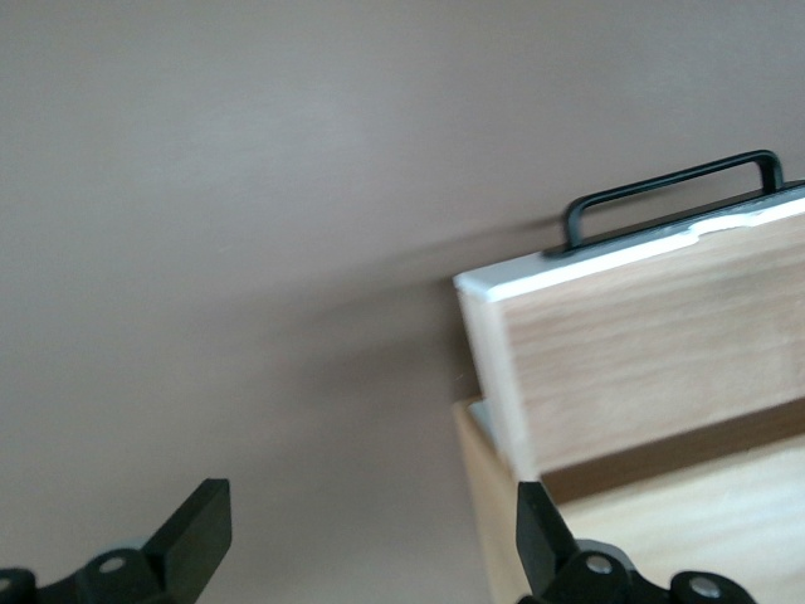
Getting the fingertips onto the handle at (770, 166) requires moving 285 mm right, 150 mm up and 216 mm forward.
